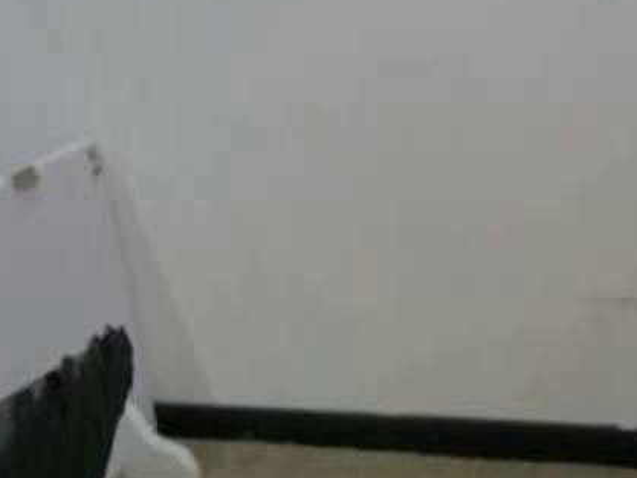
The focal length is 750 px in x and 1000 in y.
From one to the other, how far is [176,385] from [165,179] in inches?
11.00

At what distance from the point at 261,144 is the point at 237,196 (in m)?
0.079

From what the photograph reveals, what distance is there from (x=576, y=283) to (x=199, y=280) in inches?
24.04

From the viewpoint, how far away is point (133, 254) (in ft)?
4.295

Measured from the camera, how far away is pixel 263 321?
4.078 ft

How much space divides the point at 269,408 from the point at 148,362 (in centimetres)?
23.2

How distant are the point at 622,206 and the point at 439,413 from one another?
14.44 inches

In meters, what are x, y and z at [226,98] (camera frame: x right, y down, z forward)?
(-0.138, -0.158, 1.186)

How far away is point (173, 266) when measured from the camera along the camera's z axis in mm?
1286

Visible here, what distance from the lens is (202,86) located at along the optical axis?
1.196 meters

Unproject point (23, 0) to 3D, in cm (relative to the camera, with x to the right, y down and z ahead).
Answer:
(-47.2, -28.3, 128.2)

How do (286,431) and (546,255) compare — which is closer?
(546,255)

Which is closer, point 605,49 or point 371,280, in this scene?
point 605,49

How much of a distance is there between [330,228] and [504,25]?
34.3 cm

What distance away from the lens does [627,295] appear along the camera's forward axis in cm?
102.0

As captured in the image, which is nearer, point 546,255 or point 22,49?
point 546,255

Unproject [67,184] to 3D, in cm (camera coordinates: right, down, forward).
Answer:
(-38.3, -6.0, 119.6)

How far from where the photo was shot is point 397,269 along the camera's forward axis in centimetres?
113.8

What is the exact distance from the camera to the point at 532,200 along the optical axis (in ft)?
3.419

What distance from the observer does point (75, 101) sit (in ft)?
4.220

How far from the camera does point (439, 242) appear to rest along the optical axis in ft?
3.627
